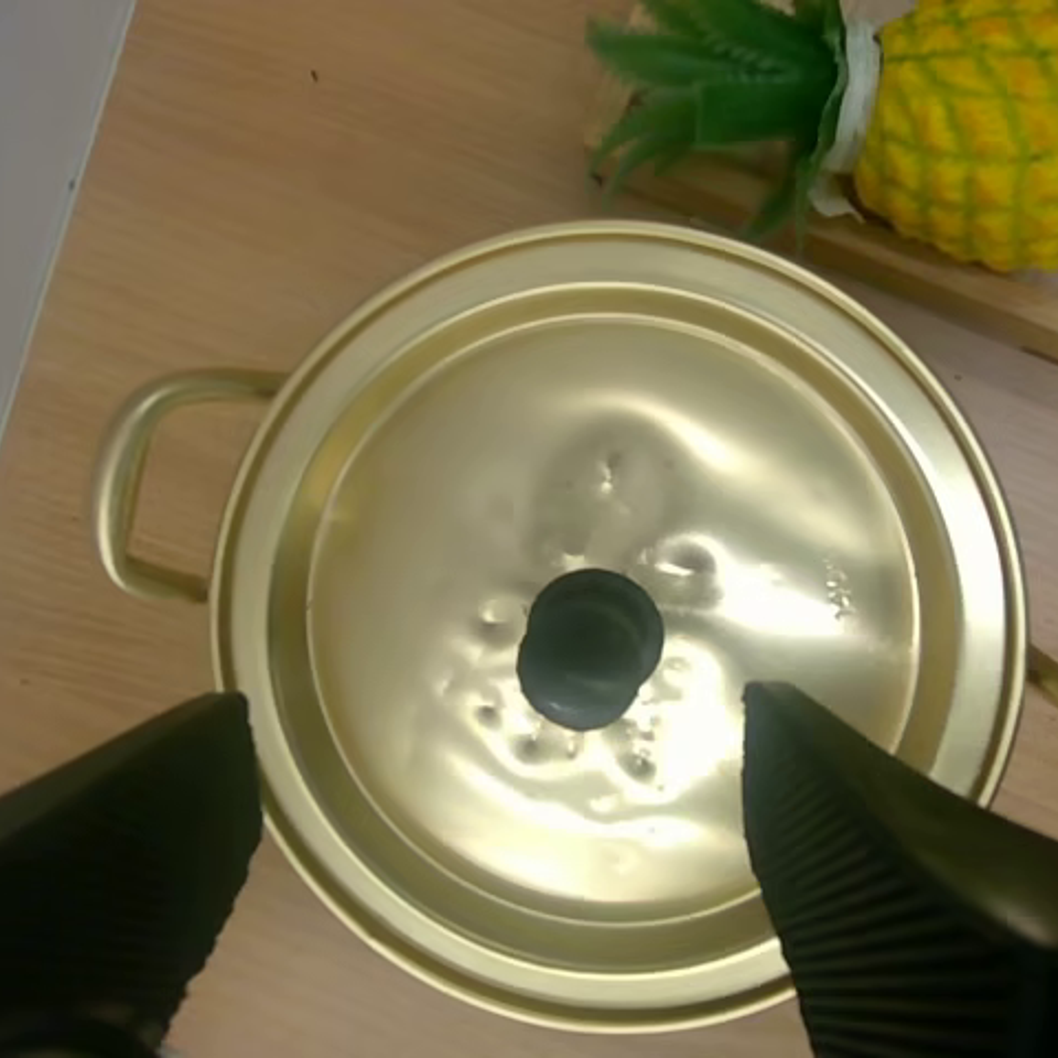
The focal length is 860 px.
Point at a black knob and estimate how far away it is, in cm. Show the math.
Location: (591, 649)
Opposite edges: (530, 610), (641, 684)
Size in pixels = √((641 - 530)² + (684 - 610)²) = 133 px
Real size ≈ 2.5 cm
Distance = focal length × real size / size in pixels = 860 × 2.5 / 133 = 16.2 cm
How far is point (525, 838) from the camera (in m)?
0.19
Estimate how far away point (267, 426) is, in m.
0.18
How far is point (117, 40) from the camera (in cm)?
25.1
